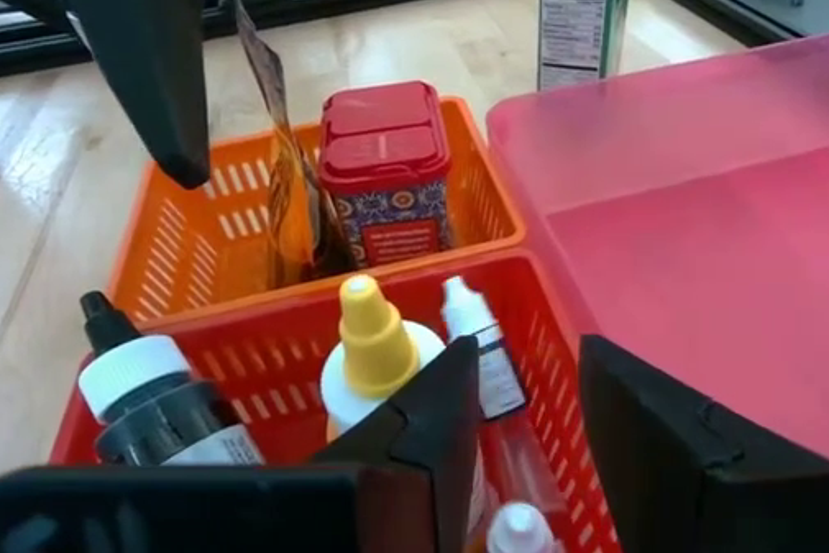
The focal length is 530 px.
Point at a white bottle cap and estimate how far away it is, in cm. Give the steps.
Location: (517, 532)
Endpoints: (490, 530), (549, 530)
Span in the image = 549 - 490 = 59 px
True span ≈ 1.4 cm
Distance = focal length * true span / span in the image = 530 * 1.4 / 59 = 12.6 cm
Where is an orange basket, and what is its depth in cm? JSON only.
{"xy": [212, 238], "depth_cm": 26.5}
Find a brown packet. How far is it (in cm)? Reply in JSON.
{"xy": [284, 189], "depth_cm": 20.7}
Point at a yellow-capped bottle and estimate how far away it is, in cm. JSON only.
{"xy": [370, 353], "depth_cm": 9.4}
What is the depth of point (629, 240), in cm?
26.5
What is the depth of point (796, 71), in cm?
26.3
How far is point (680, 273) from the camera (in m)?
0.249
